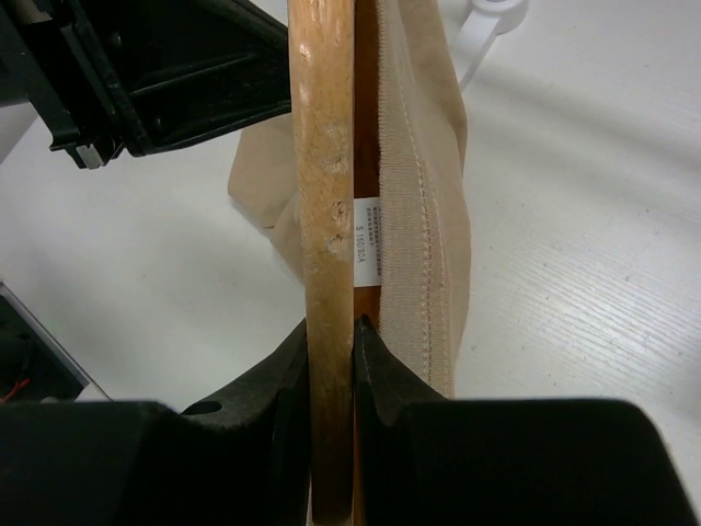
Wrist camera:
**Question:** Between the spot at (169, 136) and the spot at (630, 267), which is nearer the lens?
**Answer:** The spot at (169, 136) is the nearer one.

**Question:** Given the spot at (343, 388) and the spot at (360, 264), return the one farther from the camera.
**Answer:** Probably the spot at (360, 264).

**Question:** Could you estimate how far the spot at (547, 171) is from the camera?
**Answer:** 37.4 cm, roughly.

